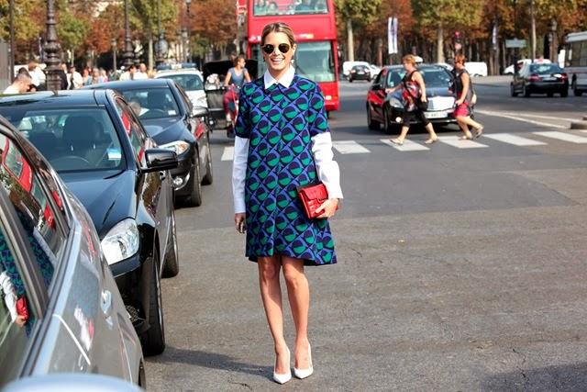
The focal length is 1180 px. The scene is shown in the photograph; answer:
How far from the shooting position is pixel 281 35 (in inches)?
234

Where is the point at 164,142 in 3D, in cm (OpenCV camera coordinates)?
(-148, -61, 1353)

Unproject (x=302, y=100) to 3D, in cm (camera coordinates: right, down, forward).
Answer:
(4, -48, 594)

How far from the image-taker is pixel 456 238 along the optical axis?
1086 centimetres

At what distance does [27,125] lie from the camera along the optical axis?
8508mm

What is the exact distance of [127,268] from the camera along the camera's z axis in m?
6.16

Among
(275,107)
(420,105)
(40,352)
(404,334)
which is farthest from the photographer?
(420,105)

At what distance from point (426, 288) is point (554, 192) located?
19.5 feet

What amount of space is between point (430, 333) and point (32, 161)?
355 centimetres

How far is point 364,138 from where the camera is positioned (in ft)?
84.2

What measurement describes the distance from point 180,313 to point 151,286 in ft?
5.12

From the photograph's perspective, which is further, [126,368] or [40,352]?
[126,368]

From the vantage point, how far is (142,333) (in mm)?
6578

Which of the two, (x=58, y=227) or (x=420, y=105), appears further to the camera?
(x=420, y=105)

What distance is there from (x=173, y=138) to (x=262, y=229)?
7881mm

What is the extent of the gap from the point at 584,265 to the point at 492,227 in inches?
92.1

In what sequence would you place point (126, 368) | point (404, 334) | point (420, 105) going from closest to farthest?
point (126, 368) → point (404, 334) → point (420, 105)

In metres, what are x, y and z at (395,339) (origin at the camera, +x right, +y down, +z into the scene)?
(0.60, 0.85, 6.97)

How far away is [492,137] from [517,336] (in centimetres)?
1692

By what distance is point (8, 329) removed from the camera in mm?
2672

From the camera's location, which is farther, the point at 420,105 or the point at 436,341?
the point at 420,105

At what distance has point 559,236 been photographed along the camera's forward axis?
10734 mm

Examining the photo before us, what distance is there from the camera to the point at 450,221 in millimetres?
11953
